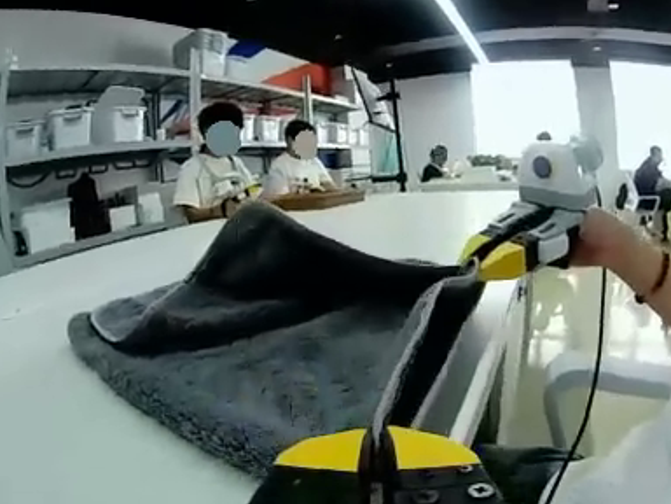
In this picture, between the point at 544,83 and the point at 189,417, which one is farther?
the point at 544,83

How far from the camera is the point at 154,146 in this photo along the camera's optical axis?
2.302m

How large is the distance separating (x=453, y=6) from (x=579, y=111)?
3.004m

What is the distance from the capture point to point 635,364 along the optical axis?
31.6 centimetres

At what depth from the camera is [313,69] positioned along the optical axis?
4.799 meters

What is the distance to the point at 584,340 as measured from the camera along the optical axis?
1.724 m

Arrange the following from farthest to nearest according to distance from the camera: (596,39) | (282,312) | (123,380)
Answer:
(596,39) > (282,312) > (123,380)

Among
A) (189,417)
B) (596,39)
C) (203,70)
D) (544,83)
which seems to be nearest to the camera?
(189,417)

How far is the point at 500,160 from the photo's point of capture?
11.694ft

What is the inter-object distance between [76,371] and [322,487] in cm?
27.0

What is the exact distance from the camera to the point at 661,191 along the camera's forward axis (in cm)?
298.1

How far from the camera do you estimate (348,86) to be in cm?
486.3

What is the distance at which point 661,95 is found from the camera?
11.744 ft

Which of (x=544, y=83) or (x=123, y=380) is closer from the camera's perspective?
(x=123, y=380)

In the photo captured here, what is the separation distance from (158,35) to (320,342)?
146.70 inches

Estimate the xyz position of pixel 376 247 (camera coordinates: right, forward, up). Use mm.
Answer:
(66, 590, 7)

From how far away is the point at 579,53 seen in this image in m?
4.004

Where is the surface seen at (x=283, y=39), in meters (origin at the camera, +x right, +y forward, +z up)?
(-0.676, 3.932, 2.580)

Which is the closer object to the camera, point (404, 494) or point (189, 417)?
point (404, 494)

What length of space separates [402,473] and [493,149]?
5.975 metres

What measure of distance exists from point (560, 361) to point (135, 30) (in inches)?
147.41

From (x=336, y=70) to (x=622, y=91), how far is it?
445.5 cm

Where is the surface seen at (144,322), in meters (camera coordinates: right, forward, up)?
(-0.139, 0.237, -0.049)
